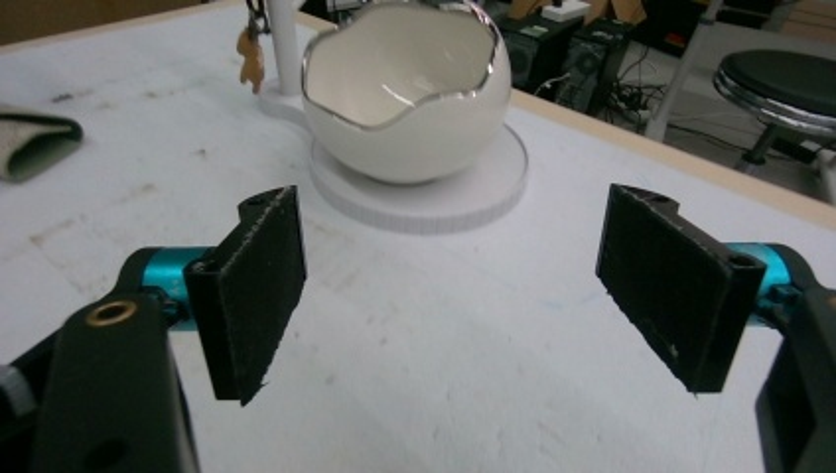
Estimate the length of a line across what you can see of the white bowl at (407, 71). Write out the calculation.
Physical size ≈ 12.8 cm
Edges: (304, 92), (509, 92)
Size in pixels = 509 − 304 = 205 px
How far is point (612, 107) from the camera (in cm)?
176.4
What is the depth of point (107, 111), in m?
0.368
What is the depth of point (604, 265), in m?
0.117
